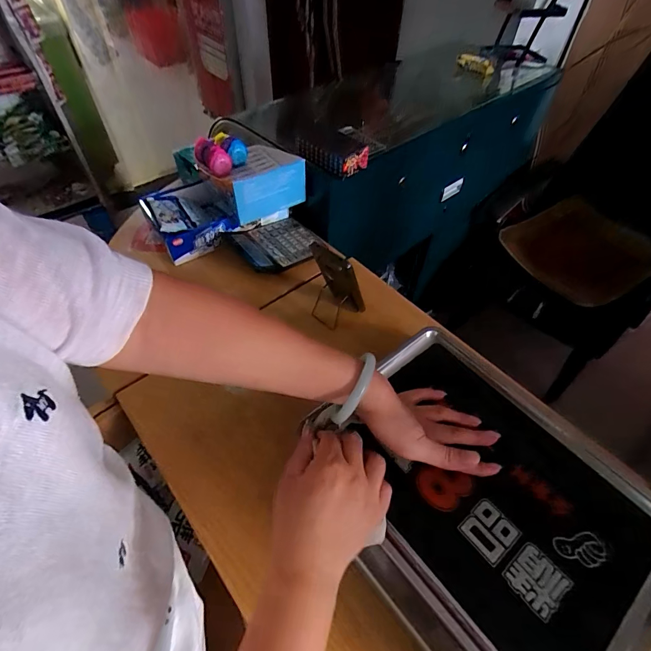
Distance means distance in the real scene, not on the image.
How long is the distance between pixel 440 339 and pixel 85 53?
2590 millimetres

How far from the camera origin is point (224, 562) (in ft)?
1.46

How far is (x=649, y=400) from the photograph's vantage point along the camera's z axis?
1.63 m

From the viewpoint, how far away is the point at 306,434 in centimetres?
38.2

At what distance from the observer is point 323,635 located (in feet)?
0.91

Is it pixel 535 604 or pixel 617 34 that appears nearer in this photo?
pixel 535 604

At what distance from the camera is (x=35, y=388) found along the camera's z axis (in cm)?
22.5

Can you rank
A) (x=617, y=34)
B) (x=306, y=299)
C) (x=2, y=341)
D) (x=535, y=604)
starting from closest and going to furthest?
(x=2, y=341) → (x=535, y=604) → (x=306, y=299) → (x=617, y=34)

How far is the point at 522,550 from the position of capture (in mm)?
359

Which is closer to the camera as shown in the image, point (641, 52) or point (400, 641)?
point (400, 641)

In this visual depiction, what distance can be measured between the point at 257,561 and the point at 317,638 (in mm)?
183

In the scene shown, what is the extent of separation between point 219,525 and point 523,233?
139.6 cm

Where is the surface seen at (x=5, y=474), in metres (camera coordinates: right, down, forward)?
(-0.166, 0.078, 0.197)

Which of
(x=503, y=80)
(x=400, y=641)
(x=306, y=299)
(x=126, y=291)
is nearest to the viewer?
(x=126, y=291)

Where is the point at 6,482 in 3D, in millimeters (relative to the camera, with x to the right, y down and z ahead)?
(-165, 81, 196)

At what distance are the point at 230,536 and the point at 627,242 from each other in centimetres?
155.8

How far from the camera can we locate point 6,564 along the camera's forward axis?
179 millimetres

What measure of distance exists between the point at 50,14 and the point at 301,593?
2924 millimetres

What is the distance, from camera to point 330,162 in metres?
0.72

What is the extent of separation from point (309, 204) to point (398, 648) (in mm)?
773

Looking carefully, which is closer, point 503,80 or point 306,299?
point 306,299

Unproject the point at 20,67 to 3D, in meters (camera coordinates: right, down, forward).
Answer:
(-1.298, -1.098, 1.612)

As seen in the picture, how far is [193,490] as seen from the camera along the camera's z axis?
0.49 metres
